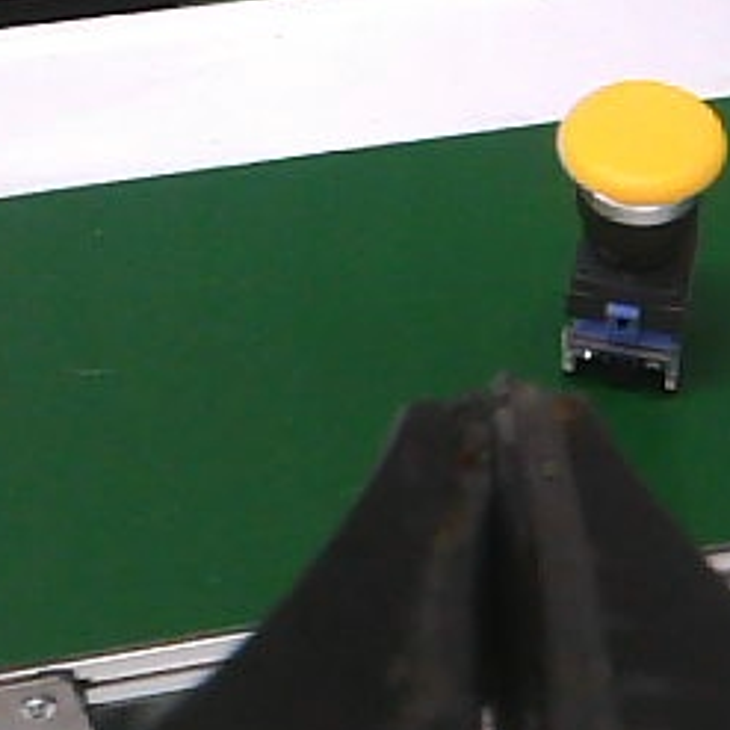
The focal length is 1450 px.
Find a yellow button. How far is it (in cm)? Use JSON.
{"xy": [642, 140], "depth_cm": 31.6}
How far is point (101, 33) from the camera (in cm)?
58.3
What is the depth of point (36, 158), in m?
0.533
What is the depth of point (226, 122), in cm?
54.3
